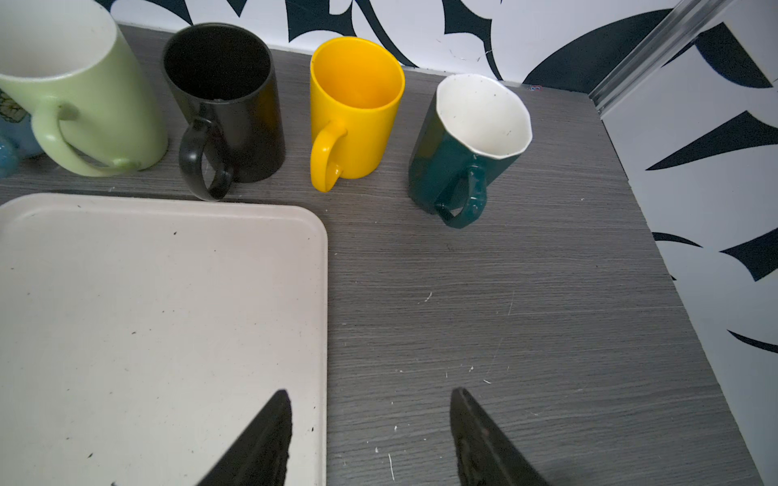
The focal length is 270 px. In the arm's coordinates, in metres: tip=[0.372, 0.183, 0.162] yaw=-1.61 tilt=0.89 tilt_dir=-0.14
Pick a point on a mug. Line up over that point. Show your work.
Mug: at (476, 128)
Spot straight below the gripper: (347, 385)
Gap right in the image ≈ 0.114 m
Gap up in the image ≈ 0.209 m
Image right, in the arm's axes = (cos(yaw), sin(yaw)) = (cos(-1.61), sin(-1.61)) = (-0.039, -0.999)
Image up, in the arm's axes = (-sin(yaw), cos(yaw)) = (0.999, -0.039)
Move = gap right × image right + gap up × image up = 0.114 × (-0.039, -0.999) + 0.209 × (0.999, -0.039) = (0.204, -0.122) m
Goal = tip + move = (0.372, 0.183) + (0.204, -0.122) = (0.576, 0.061) m
Distance to move = √(0.204² + (-0.122)²) = 0.238 m
Lined up already (within 0.02 m)? 0.238 ≥ 0.02, so no
